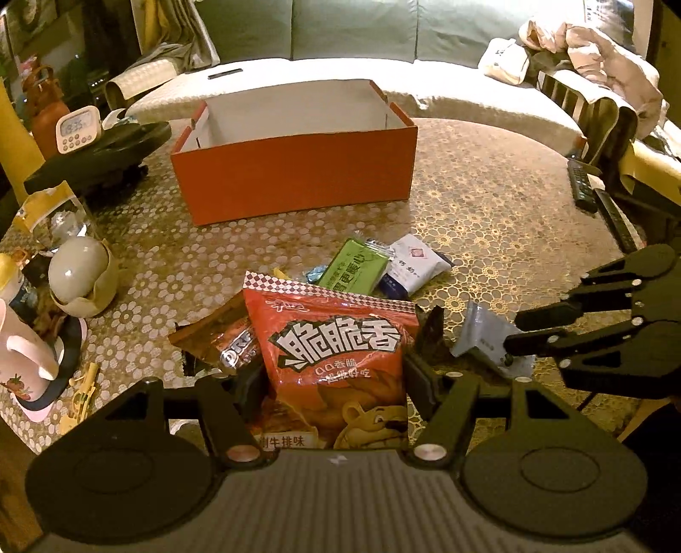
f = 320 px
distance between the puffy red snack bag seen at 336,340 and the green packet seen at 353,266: 15.7cm
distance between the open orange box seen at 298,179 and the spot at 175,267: 17.9cm
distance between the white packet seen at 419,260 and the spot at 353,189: 12.8cm
